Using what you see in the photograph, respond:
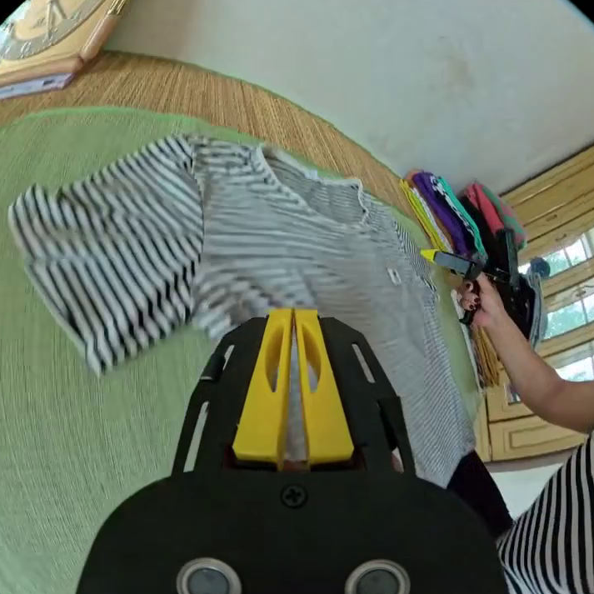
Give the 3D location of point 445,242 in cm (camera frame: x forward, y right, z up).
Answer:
(71.1, 51.2, 19.7)

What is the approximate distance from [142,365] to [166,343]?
0.02m

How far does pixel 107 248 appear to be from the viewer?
0.15 meters

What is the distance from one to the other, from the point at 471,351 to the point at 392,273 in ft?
1.48

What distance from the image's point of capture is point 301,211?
305 mm

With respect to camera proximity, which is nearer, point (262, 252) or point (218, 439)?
point (218, 439)

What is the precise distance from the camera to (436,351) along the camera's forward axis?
43.4cm

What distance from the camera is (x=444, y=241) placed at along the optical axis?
71.2 centimetres

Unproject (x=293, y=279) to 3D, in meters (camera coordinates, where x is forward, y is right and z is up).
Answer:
(0.253, -0.004, 0.019)

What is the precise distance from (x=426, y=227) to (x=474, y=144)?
1.460ft

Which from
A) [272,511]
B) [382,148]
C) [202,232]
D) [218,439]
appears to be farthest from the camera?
[382,148]

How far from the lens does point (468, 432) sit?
0.41m

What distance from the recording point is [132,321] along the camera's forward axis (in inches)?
5.70

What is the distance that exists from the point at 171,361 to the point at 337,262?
0.24 m

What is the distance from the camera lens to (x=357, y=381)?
0.264 ft

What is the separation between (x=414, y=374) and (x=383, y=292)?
0.14 meters

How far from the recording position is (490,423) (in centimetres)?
99.3

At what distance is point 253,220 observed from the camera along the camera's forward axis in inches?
9.73

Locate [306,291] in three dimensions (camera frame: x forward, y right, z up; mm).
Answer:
(258, 10, 7)

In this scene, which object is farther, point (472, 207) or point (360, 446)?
point (472, 207)

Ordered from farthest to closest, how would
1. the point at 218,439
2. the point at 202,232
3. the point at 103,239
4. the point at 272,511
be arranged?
1. the point at 202,232
2. the point at 103,239
3. the point at 218,439
4. the point at 272,511

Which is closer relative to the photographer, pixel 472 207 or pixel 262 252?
pixel 262 252
